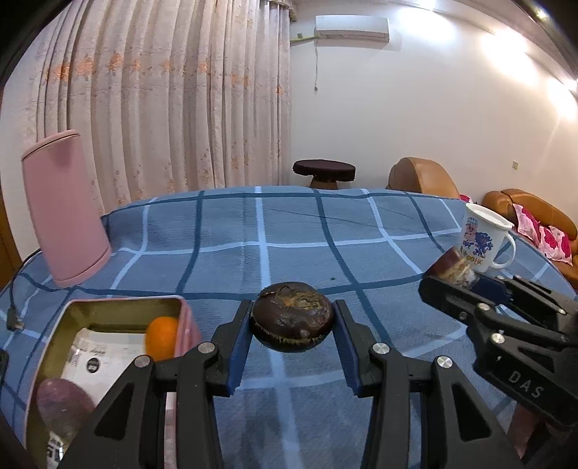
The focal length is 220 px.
How far does the camera sit from pixel column 317, row 135? Measure in centimeters.
231.4
How far back from the lens is pixel column 112, row 352? Measure in centimeters.
14.6
Is it the case that pixel column 275, row 122 is closer to the camera than pixel column 384, row 330?
no
How far away does pixel column 381, row 131 sit from the point where this was shot? Measure in centimeters.
207.8
Pixel column 464, row 351 — depth? Measure in centimeters.
15.7
Pixel column 177, row 150 is how far from the camera? Measure in centimeters.
107.1
how far is pixel column 317, row 135 from pixel column 381, row 131 in real life
Measure in centimeters.
73.9
